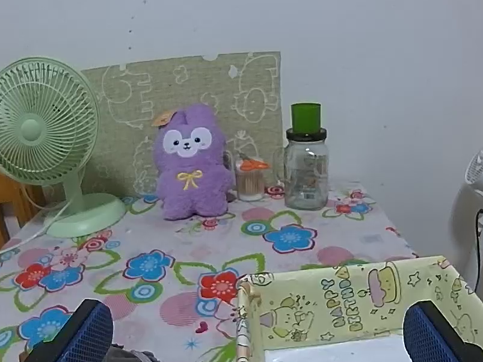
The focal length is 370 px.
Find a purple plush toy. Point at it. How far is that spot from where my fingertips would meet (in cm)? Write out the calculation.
Where the fingertips would meet: at (259, 302), depth ≈ 12.9 cm
Purple plush toy: at (194, 180), depth ≈ 64.6 cm
Forward = object depth − fingertip depth = 64.6 − 12.9 = 51.7 cm
Right of the fingertips ≈ -11.0 cm
Down from the fingertips ≈ -7.1 cm
Straight-line distance = √(forward² + right² + down²) = √(51.7² + (-11.0)² + (-7.1)²) = 53.3 cm
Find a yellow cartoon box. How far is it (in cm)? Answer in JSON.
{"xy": [325, 332], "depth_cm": 33.2}
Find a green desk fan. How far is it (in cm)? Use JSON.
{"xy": [37, 109], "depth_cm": 49.0}
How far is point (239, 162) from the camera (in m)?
0.714
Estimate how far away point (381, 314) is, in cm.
32.9
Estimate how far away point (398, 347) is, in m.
0.329
